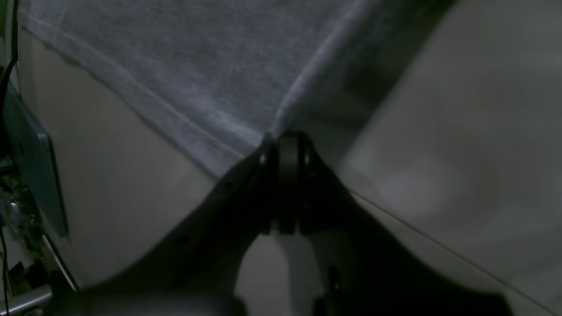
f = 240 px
(1) How far is the table at (461, 132) from me, looking through this camera (cm)? Just the number.
Solution: 7
(2) Quick check: how far is the spot at (496, 103) from the spot at (444, 206) (cm)? Just the number.
Solution: 3
(3) how far away is the spot at (496, 103) from the camera in this shot
Give it in cm. Just the number.
Solution: 6
(4) Camera-to-spot at (520, 123) range (cm)? Just the number.
Solution: 6
(5) Nearer to camera: the spot at (468, 123), or the spot at (90, 175)?
Solution: spot at (468, 123)
(6) distance from camera to the spot at (480, 38) (cm)? Just the number.
Solution: 6
(7) I need the actual distance from the spot at (90, 175) to the table at (461, 132), not the on-screen one. Give it in cm. Just the number.
Solution: 26
(8) Please report the distance between the lens and the spot at (444, 206). Give it in cm. Just the number.
Solution: 8
